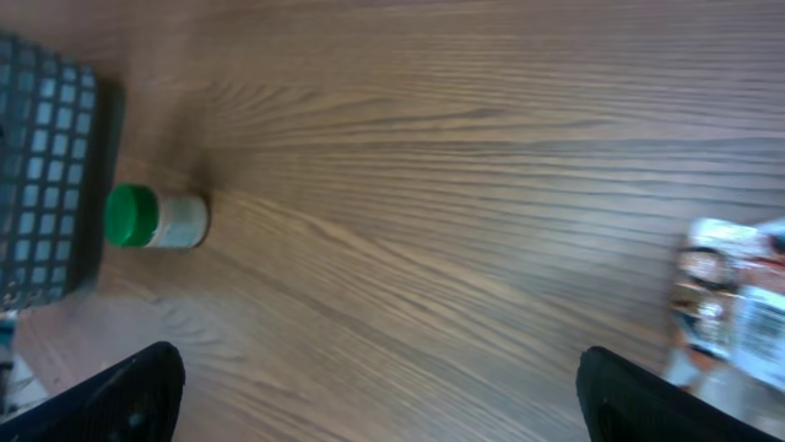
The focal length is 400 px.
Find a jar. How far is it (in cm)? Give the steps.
Position in the image: (153, 219)
Edge pixels: (156, 190), (156, 247)
Size in the image = 247 - 190 = 57 px
Physical size ≈ 5.9 cm
Distance from the camera = focal length * physical size / size in the image = 400 * 5.9 / 57 = 41.4 cm
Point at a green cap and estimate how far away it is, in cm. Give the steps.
Position in the image: (131, 204)
Edge pixels: (131, 184), (131, 246)
Size in the image = 246 - 184 = 62 px
Physical size ≈ 6.2 cm
Distance from the camera = focal length * physical size / size in the image = 400 * 6.2 / 62 = 40.0 cm
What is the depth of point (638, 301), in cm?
23.7
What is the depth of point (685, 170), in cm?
23.0
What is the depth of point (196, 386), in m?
0.453
